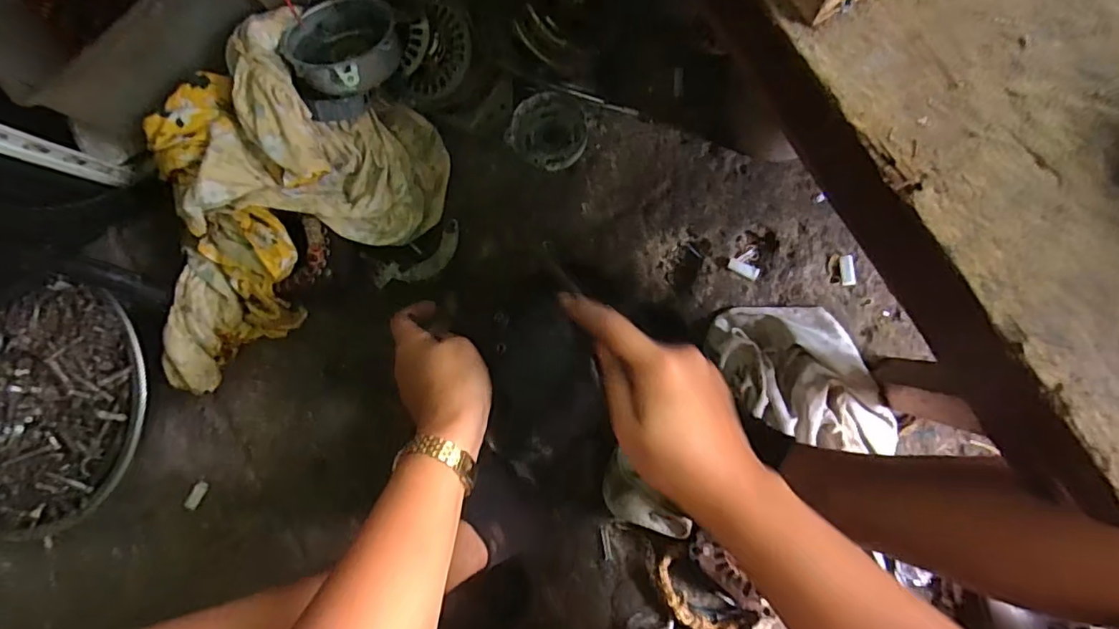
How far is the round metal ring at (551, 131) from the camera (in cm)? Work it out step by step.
Opposite edges: (503, 136), (588, 136)
Physical span ≈ 9.4 cm
Span in pixels = 588 - 503 = 85 px
Focal length ≈ 560 px
Depth = focal length * physical span / span in pixels = 560 * 9.4 / 85 = 61.9 cm
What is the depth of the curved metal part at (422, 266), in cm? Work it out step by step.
Opposite edges: (376, 286), (459, 232)
Physical span ≈ 11.3 cm
Span in pixels = sqrt((459 - 376)^2 + (286 - 232)^2) = 99 px
Depth = focal length * physical span / span in pixels = 560 * 11.3 / 99 = 63.9 cm
